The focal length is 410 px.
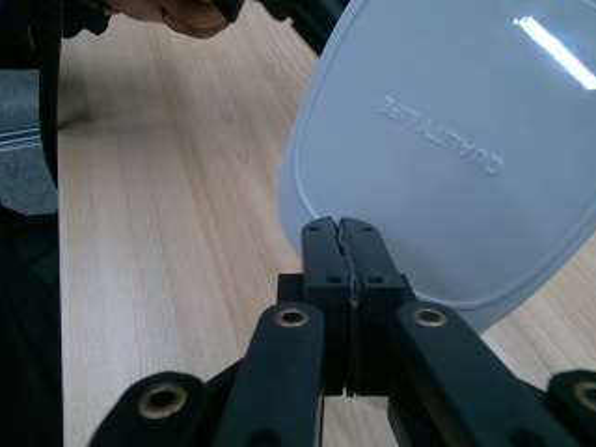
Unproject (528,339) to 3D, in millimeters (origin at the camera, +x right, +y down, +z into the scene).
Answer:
(125, 63, 217)

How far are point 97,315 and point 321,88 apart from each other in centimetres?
17.3

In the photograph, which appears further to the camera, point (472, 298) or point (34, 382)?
point (34, 382)

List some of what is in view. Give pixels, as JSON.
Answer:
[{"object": "lid", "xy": [485, 159]}]

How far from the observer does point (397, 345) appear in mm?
71

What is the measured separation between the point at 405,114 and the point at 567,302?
0.193 metres

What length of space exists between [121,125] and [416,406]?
314mm

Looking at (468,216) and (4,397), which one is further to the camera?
(4,397)

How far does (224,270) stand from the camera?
0.239 meters

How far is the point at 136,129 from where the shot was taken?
0.316 metres

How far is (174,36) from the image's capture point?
408 mm

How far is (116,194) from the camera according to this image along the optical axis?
0.273 m

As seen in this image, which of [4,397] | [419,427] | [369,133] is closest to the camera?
[419,427]

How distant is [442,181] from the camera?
0.103 meters

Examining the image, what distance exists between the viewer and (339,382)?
0.083 metres

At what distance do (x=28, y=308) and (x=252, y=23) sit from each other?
13.49 inches

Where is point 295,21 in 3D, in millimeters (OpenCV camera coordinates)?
(-1, -94, 187)

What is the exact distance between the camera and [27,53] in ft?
1.172
